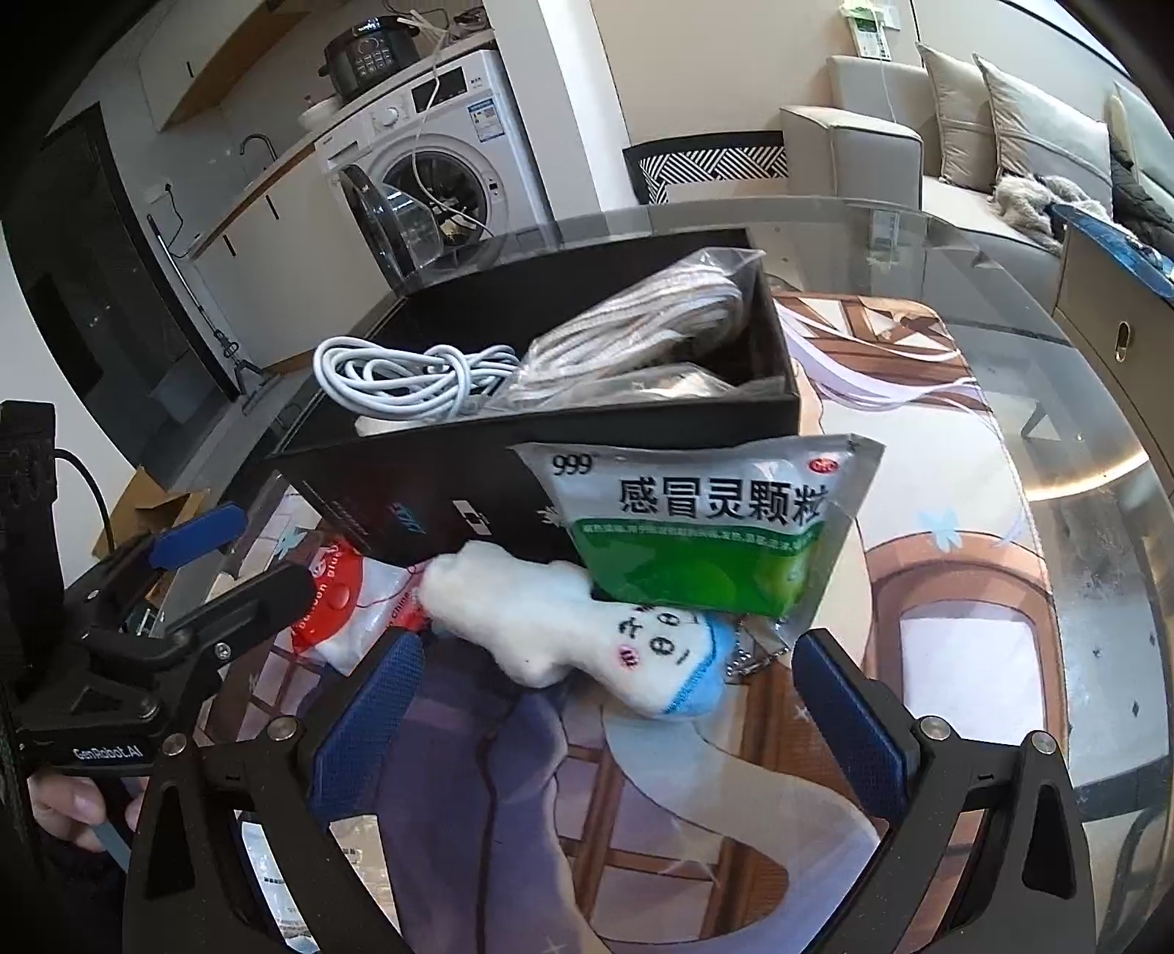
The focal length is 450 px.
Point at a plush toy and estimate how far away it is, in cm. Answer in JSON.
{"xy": [580, 632], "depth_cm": 11.5}
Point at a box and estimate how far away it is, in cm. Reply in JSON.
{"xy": [456, 505], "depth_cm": 13.7}
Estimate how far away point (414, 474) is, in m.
0.128
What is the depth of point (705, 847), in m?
0.095
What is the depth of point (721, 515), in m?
0.103
